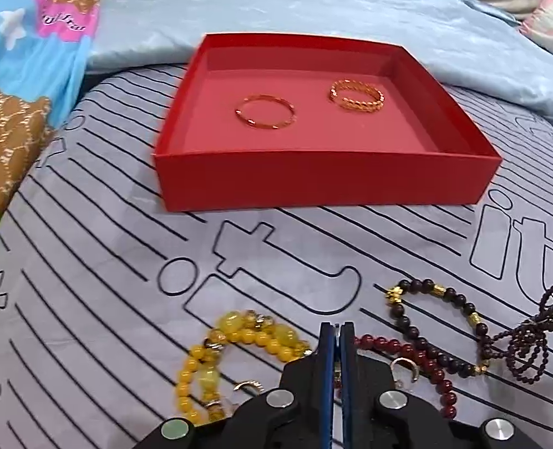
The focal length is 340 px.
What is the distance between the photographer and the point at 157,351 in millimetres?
165

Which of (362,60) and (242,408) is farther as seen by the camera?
(362,60)

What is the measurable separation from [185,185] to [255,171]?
0.150 ft

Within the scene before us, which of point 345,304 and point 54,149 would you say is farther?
point 54,149

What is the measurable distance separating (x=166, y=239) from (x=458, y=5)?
110.5 centimetres

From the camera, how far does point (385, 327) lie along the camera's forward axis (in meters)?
0.177

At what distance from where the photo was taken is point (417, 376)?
0.156 meters

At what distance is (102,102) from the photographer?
332 mm

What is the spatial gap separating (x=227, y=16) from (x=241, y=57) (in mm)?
131

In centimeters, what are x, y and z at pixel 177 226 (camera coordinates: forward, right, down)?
(22.0, -6.6, 0.1)

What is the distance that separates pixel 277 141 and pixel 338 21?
0.996ft

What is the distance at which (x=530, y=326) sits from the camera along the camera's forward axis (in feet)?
0.443

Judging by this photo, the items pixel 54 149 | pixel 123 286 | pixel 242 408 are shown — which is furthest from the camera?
pixel 54 149

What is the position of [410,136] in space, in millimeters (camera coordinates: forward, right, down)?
(301, 125, -86)

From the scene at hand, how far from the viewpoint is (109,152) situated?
270 millimetres

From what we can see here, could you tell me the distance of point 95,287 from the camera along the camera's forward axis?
187mm

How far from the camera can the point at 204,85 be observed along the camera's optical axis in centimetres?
35.0
